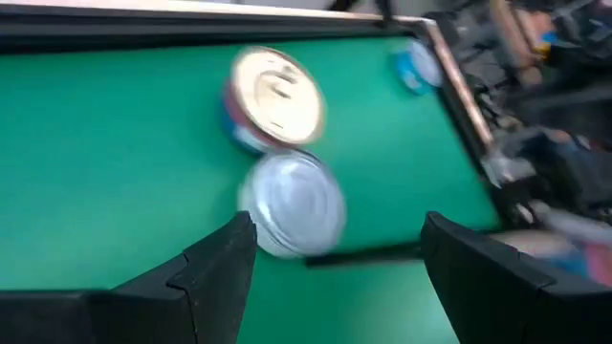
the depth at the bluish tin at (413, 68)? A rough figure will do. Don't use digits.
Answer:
Nineteen inches.
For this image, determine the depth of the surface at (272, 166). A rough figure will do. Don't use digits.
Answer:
Nine inches.
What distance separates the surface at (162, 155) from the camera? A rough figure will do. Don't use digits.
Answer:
Nine inches.
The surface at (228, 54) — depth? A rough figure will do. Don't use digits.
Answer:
Eleven inches.
